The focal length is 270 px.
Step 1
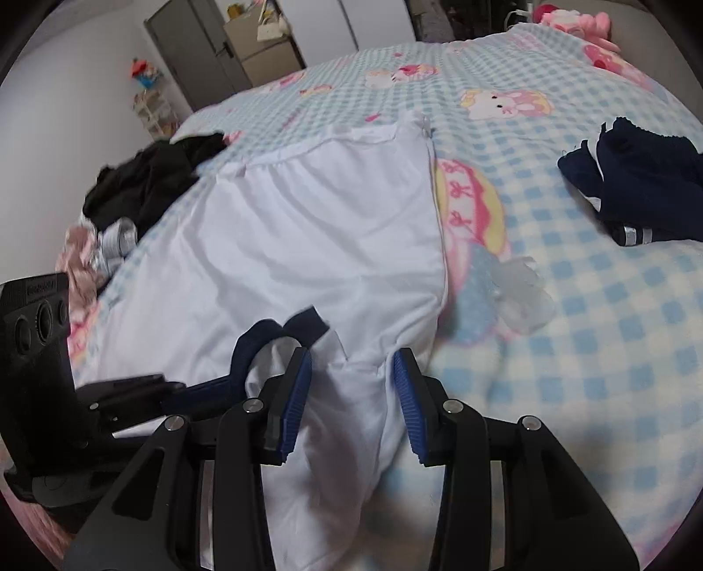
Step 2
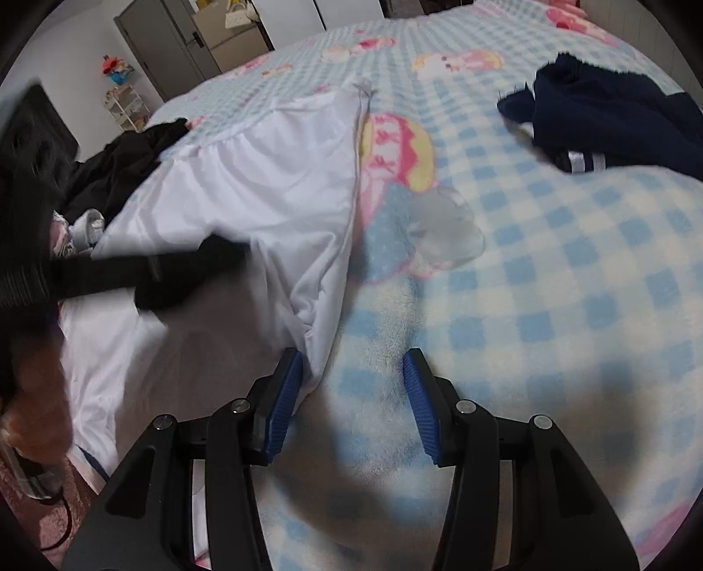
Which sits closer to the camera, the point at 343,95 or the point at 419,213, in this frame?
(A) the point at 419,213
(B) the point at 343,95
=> (A) the point at 419,213
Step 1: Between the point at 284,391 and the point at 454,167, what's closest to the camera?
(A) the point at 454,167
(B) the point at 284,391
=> (B) the point at 284,391
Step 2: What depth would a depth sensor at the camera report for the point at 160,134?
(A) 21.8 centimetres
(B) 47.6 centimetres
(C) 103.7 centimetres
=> (B) 47.6 centimetres
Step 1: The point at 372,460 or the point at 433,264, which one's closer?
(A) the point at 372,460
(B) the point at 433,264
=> (A) the point at 372,460
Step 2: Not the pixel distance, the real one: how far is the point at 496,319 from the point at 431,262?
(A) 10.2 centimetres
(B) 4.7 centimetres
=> (B) 4.7 centimetres
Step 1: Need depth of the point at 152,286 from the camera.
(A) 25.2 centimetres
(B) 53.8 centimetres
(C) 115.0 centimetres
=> (A) 25.2 centimetres
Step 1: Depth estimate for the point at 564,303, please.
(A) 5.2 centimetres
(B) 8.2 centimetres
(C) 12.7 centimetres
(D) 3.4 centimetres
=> (C) 12.7 centimetres
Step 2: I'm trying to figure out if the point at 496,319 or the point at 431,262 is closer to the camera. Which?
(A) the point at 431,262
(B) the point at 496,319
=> (B) the point at 496,319
